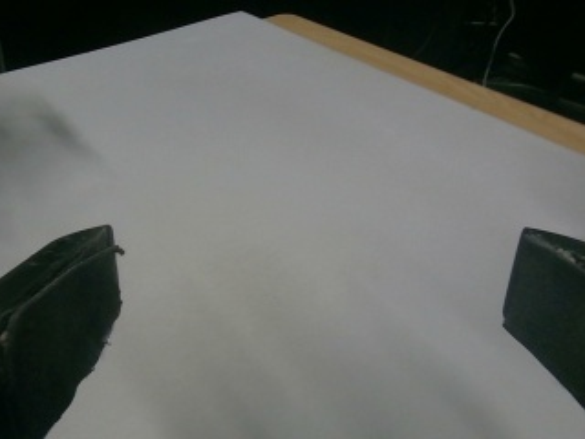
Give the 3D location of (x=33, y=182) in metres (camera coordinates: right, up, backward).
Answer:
(-0.214, 0.031, -0.315)

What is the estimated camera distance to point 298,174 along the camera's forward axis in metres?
0.334

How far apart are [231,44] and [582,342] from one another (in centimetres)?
53.5

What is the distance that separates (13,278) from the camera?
0.202ft

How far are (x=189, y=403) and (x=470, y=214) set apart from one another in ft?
0.773

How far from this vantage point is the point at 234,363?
21.6 cm

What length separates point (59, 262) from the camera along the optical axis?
66 millimetres

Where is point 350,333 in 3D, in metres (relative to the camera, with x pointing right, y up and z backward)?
(0.033, -0.066, -0.231)

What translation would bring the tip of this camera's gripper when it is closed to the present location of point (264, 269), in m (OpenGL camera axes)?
(-0.021, -0.027, -0.149)

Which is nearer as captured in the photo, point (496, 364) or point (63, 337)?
point (63, 337)

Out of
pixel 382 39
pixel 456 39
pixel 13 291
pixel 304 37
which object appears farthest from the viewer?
pixel 456 39

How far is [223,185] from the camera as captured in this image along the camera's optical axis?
1.050ft

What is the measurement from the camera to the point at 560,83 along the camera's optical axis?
1770 millimetres

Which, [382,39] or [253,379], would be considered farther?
[382,39]

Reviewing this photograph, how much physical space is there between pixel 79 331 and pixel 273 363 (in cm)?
16.3

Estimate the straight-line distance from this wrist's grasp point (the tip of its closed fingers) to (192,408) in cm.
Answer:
13.4

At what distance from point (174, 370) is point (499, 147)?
0.333 m

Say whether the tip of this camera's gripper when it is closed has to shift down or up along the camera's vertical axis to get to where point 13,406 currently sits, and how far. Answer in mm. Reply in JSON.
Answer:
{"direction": "down", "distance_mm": 19}

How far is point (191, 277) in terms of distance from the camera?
0.837 ft

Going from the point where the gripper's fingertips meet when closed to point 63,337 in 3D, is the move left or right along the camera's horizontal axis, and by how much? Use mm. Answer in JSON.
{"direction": "left", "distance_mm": 39}

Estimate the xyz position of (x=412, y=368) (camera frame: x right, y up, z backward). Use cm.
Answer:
(6.4, -8.1, -21.8)

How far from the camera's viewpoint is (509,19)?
1706 mm

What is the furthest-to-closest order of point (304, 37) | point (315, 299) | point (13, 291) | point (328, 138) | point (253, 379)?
point (304, 37) > point (328, 138) > point (315, 299) > point (253, 379) > point (13, 291)

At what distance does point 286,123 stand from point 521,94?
1.798 m

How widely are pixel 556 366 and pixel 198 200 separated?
263 millimetres

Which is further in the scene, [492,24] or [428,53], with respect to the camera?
[492,24]

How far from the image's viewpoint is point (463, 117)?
408mm
